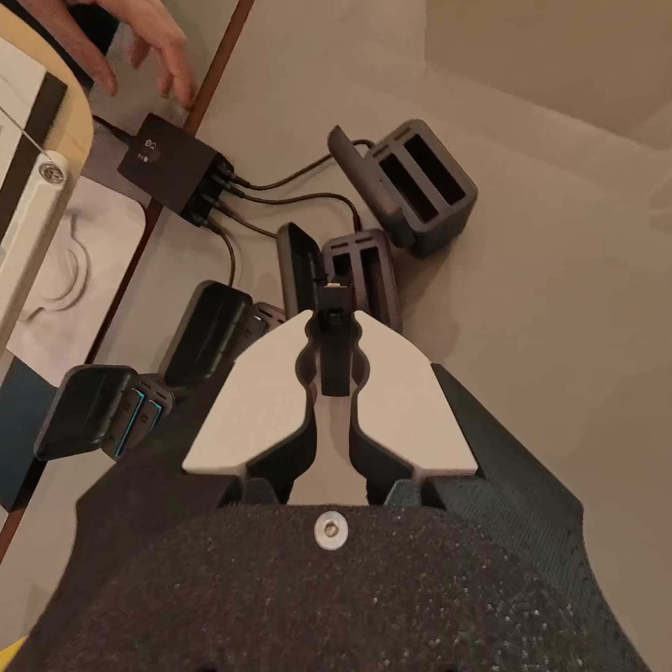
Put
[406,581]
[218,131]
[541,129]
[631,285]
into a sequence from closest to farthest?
1. [406,581]
2. [631,285]
3. [541,129]
4. [218,131]

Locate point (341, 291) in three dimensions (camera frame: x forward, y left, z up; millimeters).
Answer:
(130, -2, 20)

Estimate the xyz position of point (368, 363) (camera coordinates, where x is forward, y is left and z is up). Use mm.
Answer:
(94, -11, -9)

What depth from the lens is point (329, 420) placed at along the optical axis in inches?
9.48

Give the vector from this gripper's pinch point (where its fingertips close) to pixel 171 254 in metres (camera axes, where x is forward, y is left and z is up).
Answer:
(0.152, 0.171, 0.076)

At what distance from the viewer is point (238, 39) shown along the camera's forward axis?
292mm

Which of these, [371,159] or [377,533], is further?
[371,159]

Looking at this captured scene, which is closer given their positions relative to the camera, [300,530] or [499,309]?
[300,530]

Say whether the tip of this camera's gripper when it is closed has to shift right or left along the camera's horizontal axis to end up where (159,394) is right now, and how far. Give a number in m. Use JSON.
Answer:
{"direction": "left", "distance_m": 0.141}

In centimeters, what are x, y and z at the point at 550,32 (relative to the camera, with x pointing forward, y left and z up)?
(21.7, -16.5, 23.4)

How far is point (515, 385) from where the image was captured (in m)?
0.207

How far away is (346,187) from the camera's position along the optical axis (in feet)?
0.825

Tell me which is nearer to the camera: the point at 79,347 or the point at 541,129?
the point at 541,129

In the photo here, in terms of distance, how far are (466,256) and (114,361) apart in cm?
36.3

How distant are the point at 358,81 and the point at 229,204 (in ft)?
0.534

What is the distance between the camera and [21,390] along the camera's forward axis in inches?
13.19

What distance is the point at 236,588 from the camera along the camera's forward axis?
42 mm

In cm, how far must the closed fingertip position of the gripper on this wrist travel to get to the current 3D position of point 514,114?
22.8

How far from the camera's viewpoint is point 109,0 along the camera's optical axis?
0.218m

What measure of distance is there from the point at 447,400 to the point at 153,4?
1.218 feet

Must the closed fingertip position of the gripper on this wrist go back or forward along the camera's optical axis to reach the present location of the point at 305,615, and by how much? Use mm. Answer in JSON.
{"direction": "back", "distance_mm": 104}

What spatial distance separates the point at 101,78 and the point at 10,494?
1.487ft

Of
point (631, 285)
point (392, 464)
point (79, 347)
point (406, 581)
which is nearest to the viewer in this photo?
point (406, 581)

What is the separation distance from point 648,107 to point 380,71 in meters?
0.201

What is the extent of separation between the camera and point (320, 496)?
23.8cm

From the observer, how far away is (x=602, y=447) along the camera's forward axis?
0.627ft

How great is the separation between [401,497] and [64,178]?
0.283 metres
